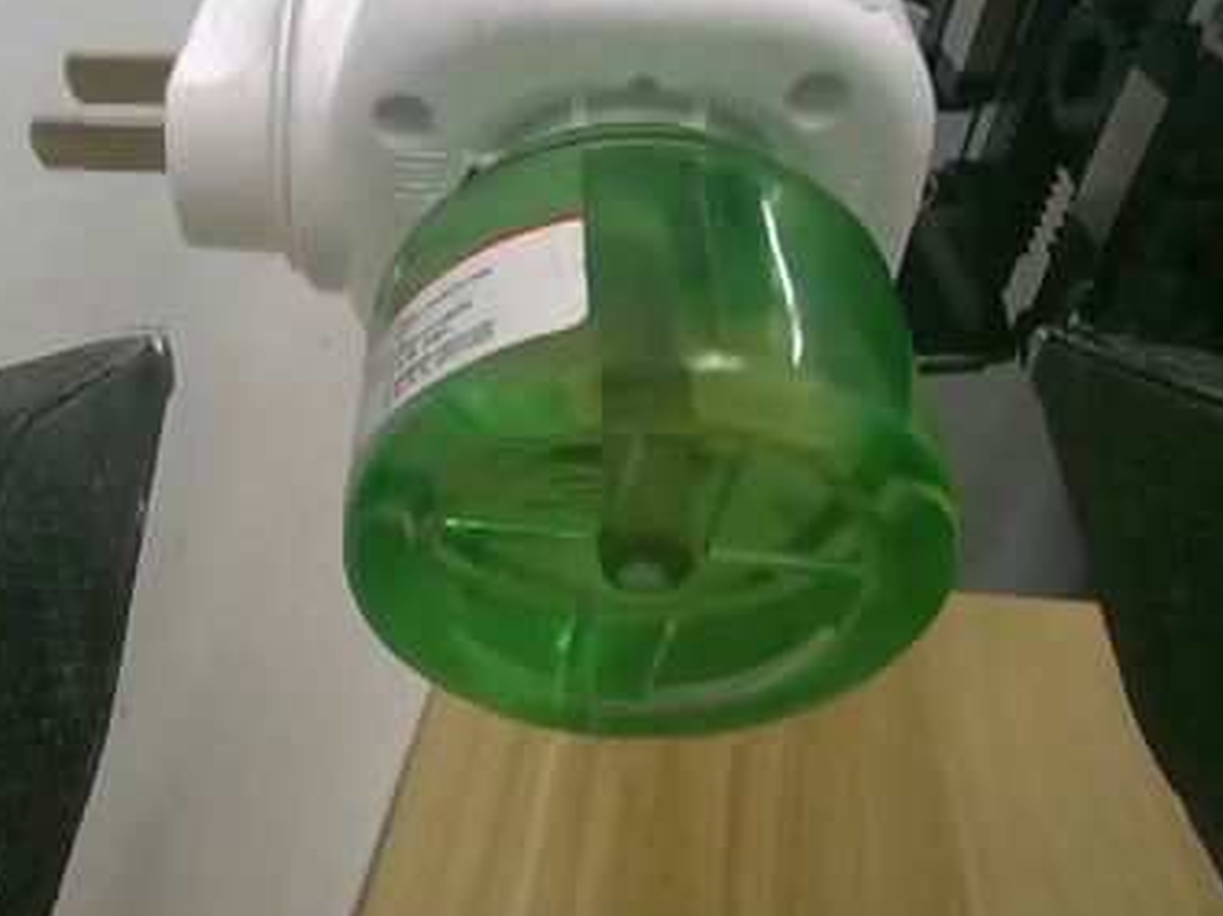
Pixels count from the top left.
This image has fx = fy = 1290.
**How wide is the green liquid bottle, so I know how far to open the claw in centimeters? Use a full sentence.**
The true width of the green liquid bottle is 3.7 centimetres.

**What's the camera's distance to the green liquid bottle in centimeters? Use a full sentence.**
The distance from the camera to the green liquid bottle is 8.1 centimetres.

